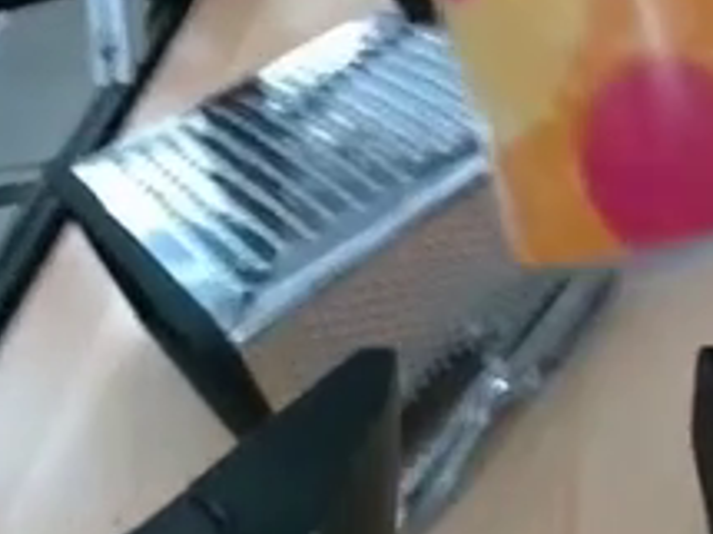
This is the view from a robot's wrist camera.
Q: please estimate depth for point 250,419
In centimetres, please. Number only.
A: 29.4
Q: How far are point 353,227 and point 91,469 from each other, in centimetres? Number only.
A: 13.7
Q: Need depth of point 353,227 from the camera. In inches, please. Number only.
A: 11.2
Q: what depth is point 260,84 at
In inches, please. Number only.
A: 14.0
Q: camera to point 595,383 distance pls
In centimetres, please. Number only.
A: 30.4
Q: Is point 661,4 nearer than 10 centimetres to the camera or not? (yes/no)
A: Yes
